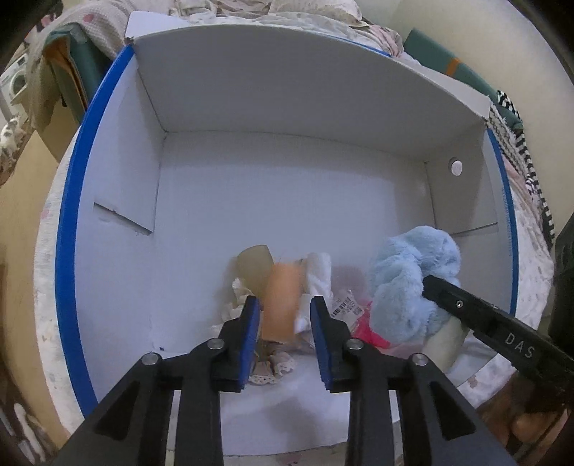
(1) Checking: how far is point (466, 251) from my camera right now?
Solution: 0.189 m
(2) Can you tell how far point (251, 162) is from the camera?
Solution: 0.198 m
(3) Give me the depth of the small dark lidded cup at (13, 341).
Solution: I don't see the small dark lidded cup anywhere in the frame.
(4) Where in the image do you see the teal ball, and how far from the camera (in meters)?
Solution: I can't find the teal ball in this picture.
(5) At which pixel can you see the box, and how far away, in meters?
Solution: (118, 200), 0.109 m
